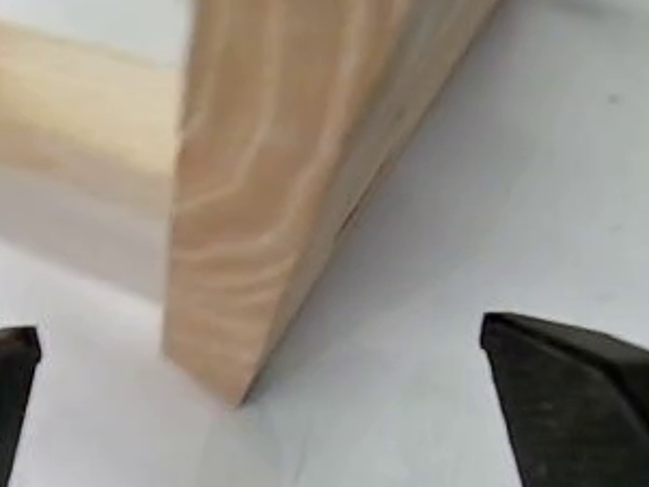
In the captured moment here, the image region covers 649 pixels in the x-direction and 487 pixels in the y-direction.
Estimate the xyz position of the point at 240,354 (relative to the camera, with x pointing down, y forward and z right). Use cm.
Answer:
(2.7, 15.3, -2.0)

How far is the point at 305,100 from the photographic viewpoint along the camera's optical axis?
10.1 cm

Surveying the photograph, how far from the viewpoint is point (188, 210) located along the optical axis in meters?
0.13

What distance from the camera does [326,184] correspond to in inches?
4.34

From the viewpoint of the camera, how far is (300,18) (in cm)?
9.4

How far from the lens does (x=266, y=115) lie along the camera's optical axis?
0.347ft

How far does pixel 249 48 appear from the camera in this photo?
100mm

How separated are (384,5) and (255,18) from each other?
0.062 ft

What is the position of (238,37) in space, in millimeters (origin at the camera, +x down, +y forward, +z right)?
(-30, 99, -13)

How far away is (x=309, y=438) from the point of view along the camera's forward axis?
168 mm

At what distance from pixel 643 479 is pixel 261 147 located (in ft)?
0.23

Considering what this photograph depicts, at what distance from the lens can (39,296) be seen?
0.601 ft

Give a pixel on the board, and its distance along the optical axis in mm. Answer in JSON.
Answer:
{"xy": [363, 46], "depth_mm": 93}

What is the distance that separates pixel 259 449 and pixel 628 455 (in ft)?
0.36

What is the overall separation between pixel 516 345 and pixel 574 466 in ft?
0.07
